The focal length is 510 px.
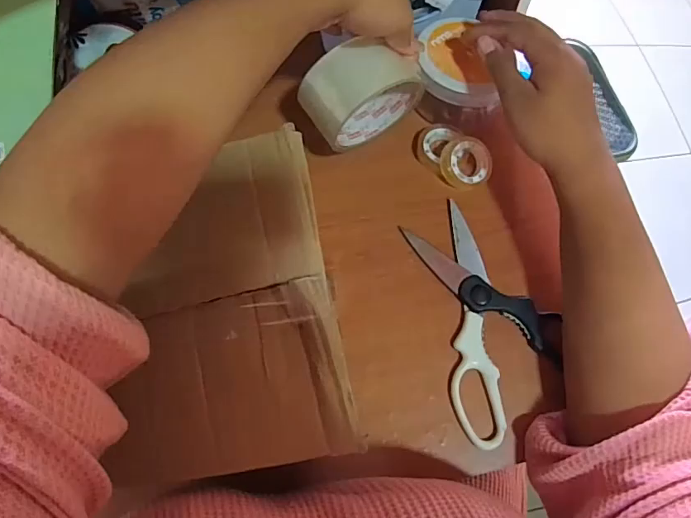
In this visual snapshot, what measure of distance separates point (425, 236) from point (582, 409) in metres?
0.186

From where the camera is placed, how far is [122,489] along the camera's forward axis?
0.895 ft

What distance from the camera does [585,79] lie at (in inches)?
12.57

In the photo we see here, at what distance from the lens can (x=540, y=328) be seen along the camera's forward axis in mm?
386

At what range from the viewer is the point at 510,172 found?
43.5 cm

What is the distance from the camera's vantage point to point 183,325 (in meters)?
0.299

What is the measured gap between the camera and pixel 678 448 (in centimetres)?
26.4

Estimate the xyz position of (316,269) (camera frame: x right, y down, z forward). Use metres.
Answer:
(-0.017, 0.006, 0.303)

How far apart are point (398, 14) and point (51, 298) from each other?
266 millimetres

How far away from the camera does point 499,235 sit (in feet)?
1.353

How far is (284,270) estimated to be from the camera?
0.990ft

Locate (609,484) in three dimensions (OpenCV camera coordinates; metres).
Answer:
(0.176, 0.148, 0.280)

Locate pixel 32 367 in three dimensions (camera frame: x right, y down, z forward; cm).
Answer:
(-11.2, 3.8, 15.4)

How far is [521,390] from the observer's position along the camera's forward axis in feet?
1.237
